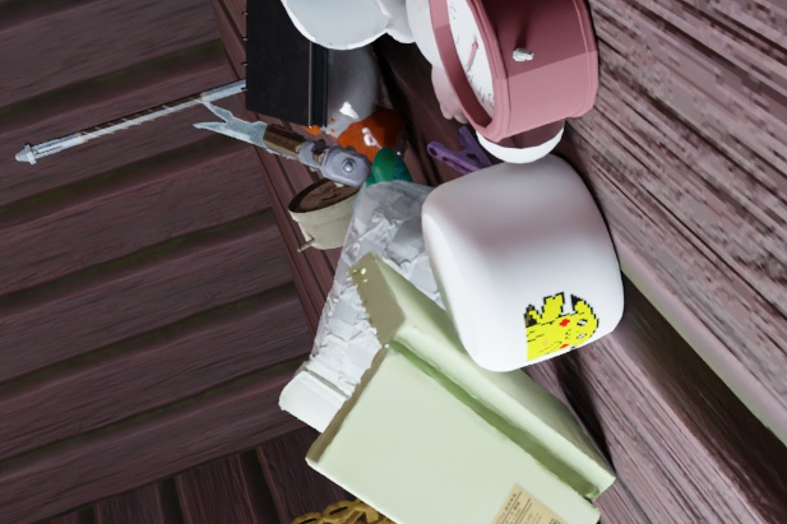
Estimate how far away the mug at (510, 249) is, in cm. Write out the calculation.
Edges: (491, 166), (558, 355)
True size ~ 9.7 cm
Size in the image = sqrt((558 - 491)**2 + (355 - 166)**2) = 201 px
Focal length ~ 1170 px
Distance = focal length * true size / size in the image = 1170 * 9.7 / 201 = 56.5 cm
